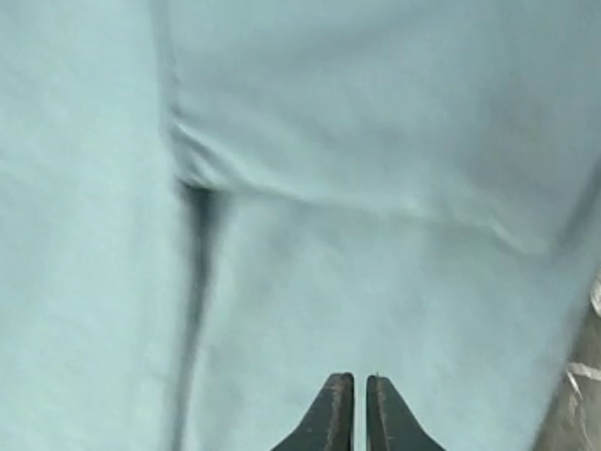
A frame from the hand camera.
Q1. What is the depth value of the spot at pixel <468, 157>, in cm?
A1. It's about 19.5 centimeters away.

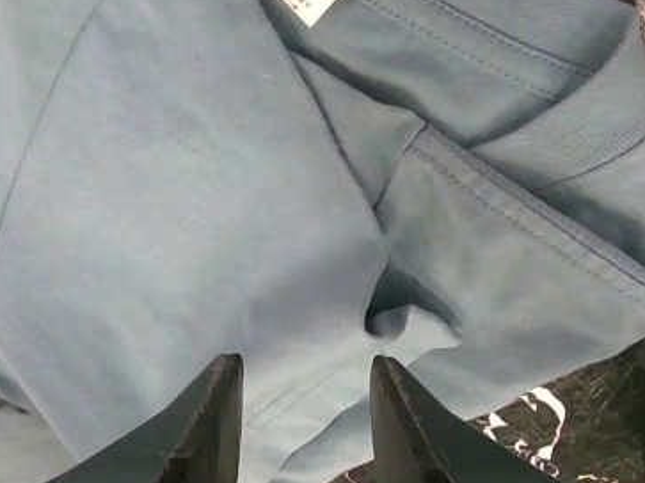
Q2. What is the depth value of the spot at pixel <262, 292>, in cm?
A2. It's about 25.3 centimeters away.

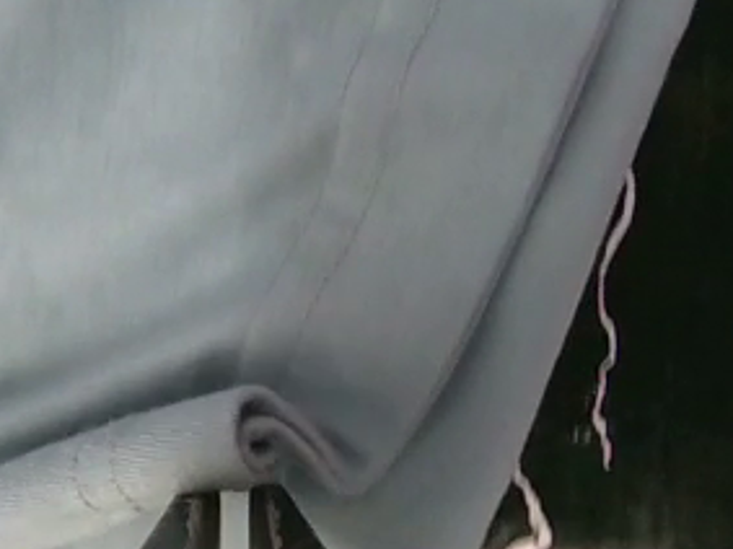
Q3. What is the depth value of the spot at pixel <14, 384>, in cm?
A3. It's about 15.7 centimeters away.

